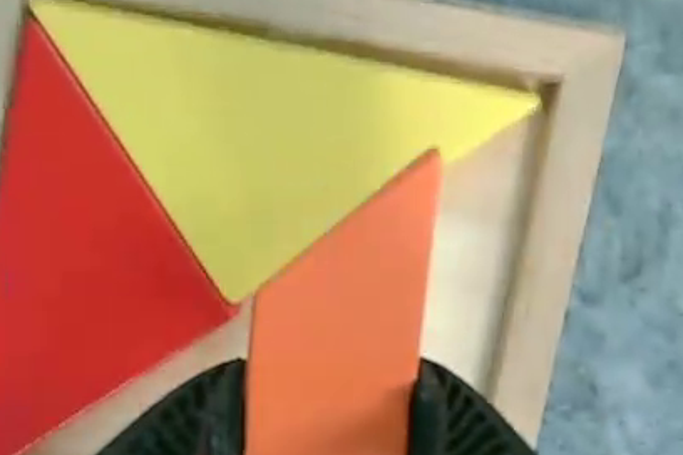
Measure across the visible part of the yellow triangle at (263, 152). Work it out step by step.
Real span ≈ 4.8 cm
Opposite edges: (234, 300), (285, 44)
Apparent span = sqrt((285 - 234)^2 + (300 - 44)^2) = 261 px
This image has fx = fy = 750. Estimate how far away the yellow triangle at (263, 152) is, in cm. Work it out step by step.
Distance = focal length * real span / apparent span = 750 * 4.8 / 261 = 13.8 cm
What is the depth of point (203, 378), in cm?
11.2
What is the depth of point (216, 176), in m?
0.139
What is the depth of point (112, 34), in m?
0.138
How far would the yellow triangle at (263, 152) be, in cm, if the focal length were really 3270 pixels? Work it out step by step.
Distance = focal length * real span / apparent span = 3270 * 4.8 / 261 = 60.1 cm
